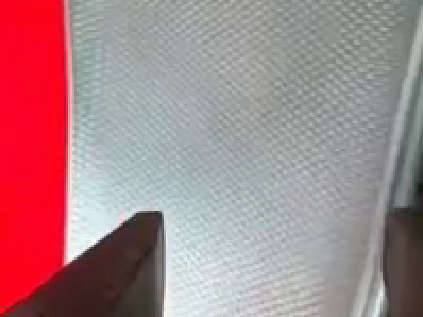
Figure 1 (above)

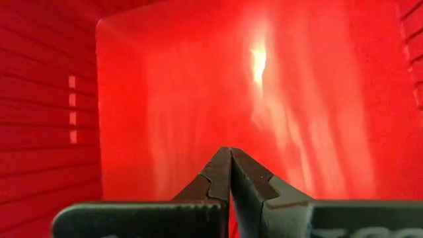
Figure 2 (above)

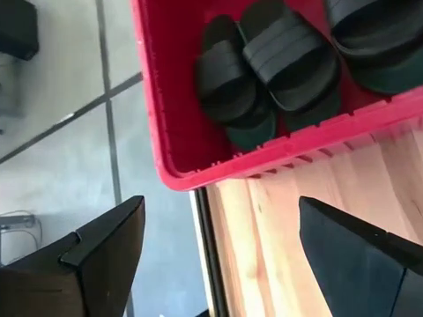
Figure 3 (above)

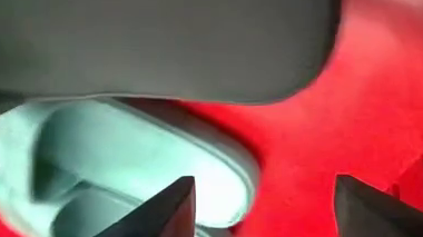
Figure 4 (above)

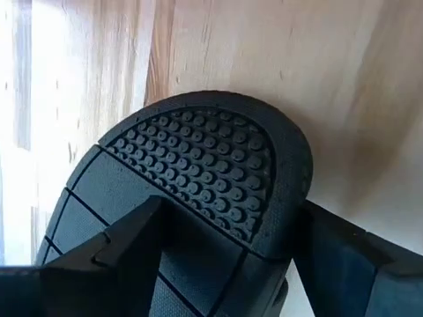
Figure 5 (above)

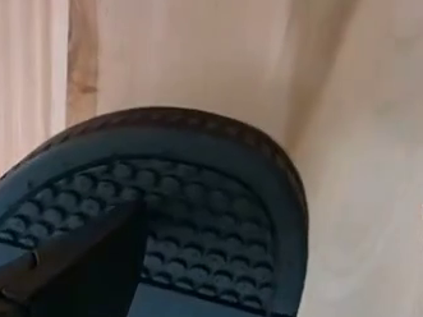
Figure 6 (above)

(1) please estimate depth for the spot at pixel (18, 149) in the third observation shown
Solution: 118.8 in
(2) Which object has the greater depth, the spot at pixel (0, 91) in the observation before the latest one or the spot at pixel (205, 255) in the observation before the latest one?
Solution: the spot at pixel (0, 91) in the observation before the latest one
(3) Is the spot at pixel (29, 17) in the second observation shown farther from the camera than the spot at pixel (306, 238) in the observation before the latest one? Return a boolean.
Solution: true
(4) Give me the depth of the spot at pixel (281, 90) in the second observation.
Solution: 9.7 in
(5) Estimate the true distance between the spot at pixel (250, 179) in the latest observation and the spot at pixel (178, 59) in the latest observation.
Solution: 3.5 in
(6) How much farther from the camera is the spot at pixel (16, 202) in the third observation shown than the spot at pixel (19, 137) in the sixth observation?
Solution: 106.4 in
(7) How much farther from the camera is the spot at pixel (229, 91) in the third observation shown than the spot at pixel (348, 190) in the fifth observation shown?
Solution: 13.7 in
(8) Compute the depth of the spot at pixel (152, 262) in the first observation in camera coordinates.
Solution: 3.5 in
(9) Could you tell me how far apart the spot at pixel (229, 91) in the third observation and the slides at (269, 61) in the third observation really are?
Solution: 3.2 in
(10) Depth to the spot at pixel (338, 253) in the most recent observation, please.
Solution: 7.2 in
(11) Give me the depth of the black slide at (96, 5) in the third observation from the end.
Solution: 5.1 in
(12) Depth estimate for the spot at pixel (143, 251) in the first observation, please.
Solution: 3.5 in
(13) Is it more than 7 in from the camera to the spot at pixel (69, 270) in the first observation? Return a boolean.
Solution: false
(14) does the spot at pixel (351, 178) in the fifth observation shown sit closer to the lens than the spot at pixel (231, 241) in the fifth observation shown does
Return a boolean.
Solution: false
